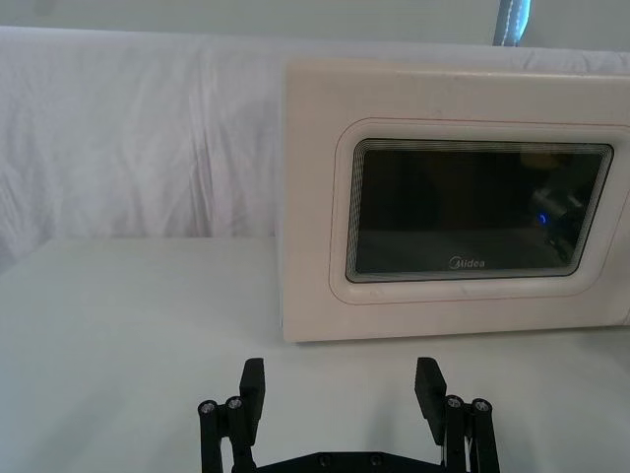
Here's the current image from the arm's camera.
Estimate the camera's range to the surface at (295, 55). Answer in inches. No need to be exact.
Around 24 inches.
Which is nearer in depth, the surface at (242, 183) or the surface at (105, 343)?
It's the surface at (105, 343).
How far is the surface at (492, 286) from me, looking through this camera, in inches? No need to be exact.
Around 14 inches.
Give me the direct distance from the surface at (191, 456) to the surface at (492, 286). Answer in inches. No need to be exact.
Roughly 11 inches.
Tell me the distance from the camera to the surface at (492, 294). Answer in inches. No need to be exact.
I'd estimate 14 inches.
How much distance lies between the surface at (242, 183) and the surface at (492, 294), point to point, in inches? No need to be exact.
My estimate is 17 inches.
What's the range from the camera to the surface at (191, 456), in inches? No need to be exact.
Approximately 11 inches.
